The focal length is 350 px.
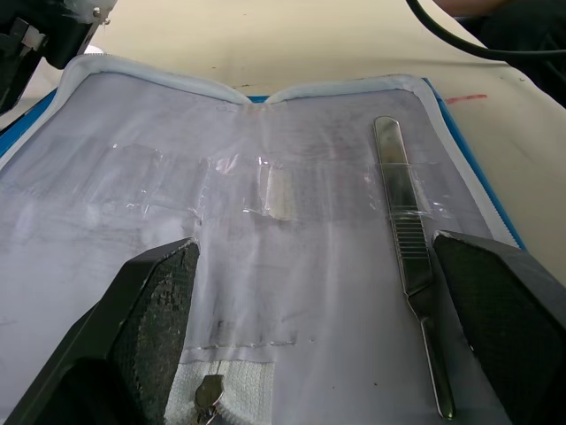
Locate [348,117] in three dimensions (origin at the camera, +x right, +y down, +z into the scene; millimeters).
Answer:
(28, -41, 150)

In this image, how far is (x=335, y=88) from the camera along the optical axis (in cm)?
16.2

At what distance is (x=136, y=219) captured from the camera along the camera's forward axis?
0.11 m

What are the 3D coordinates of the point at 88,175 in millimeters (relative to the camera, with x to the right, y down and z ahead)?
(-70, -13, 123)

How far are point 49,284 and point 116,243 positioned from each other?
0.02 metres

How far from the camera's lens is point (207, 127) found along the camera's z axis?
148 millimetres

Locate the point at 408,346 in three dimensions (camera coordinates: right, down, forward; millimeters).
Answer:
(30, 32, 84)

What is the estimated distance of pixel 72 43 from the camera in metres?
0.16

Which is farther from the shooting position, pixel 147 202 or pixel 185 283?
pixel 147 202

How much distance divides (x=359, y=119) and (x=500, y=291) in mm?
97

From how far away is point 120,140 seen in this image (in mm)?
139

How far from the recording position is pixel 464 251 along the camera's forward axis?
0.08 meters

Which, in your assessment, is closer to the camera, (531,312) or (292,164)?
(531,312)

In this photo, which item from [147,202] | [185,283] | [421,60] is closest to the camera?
[185,283]

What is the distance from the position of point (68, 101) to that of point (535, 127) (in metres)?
0.21

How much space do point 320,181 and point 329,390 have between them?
68 millimetres

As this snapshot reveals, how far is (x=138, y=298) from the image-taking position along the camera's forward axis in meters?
0.06

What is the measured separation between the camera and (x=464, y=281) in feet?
0.26

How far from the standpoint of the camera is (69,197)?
4.58 inches

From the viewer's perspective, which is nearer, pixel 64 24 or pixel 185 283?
pixel 185 283

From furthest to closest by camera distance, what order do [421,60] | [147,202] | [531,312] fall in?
1. [421,60]
2. [147,202]
3. [531,312]

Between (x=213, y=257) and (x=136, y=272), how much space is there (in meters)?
0.03

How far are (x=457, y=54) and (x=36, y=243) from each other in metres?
0.24
